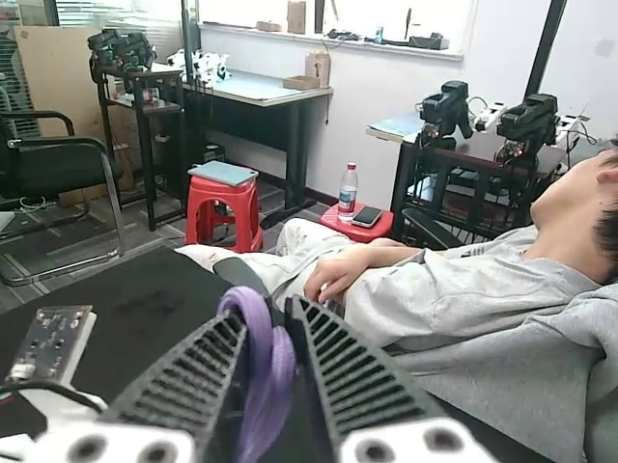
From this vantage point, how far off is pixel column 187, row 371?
about 0.097 m
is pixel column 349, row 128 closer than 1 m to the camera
no
